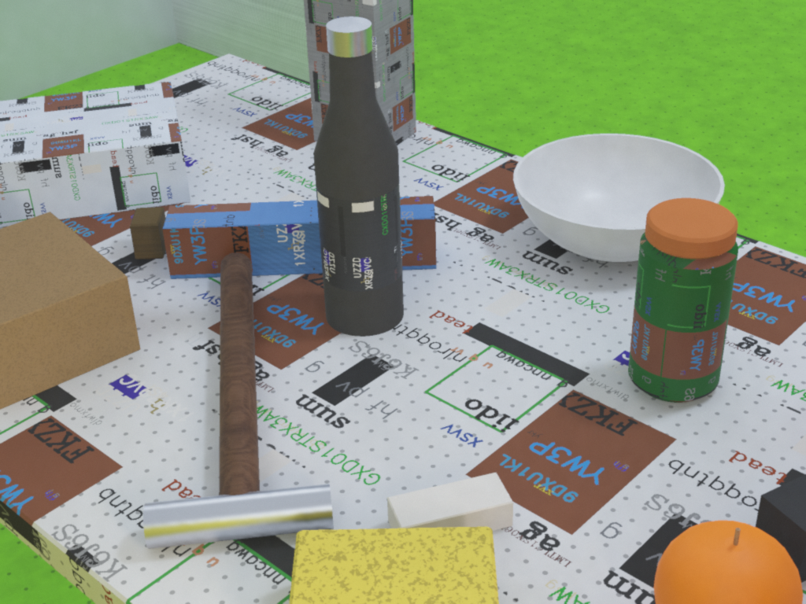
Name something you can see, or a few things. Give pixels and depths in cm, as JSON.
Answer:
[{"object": "box", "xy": [454, 506], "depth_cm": 70.1}, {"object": "block", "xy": [148, 233], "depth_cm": 97.5}]

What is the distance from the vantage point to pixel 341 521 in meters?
0.721

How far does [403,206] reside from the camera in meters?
0.955

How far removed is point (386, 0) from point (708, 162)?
32.2 cm

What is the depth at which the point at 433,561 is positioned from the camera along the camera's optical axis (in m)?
0.637

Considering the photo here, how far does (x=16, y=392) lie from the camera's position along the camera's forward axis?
2.709 feet

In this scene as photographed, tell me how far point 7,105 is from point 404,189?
383 mm

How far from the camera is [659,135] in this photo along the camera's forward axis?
3.100 meters

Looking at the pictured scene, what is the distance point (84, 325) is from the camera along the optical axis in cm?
83.9

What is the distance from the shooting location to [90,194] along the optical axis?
104.5 centimetres

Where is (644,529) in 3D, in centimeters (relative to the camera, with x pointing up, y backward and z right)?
(-13.6, -70.8, 14.4)

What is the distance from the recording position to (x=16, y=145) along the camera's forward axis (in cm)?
103.8

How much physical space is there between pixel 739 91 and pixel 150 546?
2.937 metres

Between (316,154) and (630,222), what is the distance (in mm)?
316

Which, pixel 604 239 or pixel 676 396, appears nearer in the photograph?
pixel 676 396

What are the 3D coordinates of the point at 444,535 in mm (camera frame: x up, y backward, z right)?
(-129, -652, 23)

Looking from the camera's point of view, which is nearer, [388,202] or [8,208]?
[388,202]

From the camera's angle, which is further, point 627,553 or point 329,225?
point 329,225
